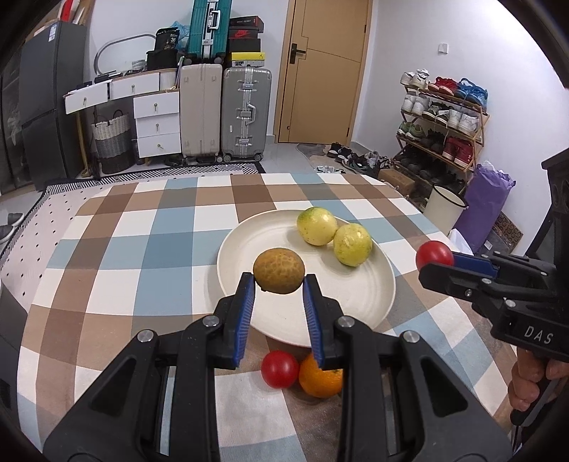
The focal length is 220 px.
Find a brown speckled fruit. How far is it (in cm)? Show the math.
Pixel: (279, 270)
Edges: (253, 271), (305, 271)
Size in pixels = 305 − 253 = 52 px
Physical size ≈ 3.2 cm
Depth = focal length × physical size / size in pixels = 220 × 3.2 / 52 = 13.5 cm
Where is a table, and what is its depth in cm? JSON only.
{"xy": [142, 249], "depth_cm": 29.2}
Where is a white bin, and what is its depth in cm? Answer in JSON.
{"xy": [445, 208], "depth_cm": 116.4}
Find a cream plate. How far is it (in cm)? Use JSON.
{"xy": [356, 306], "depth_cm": 25.6}
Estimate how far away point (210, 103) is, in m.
1.626
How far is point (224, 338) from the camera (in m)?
0.072
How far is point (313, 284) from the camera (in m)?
0.107
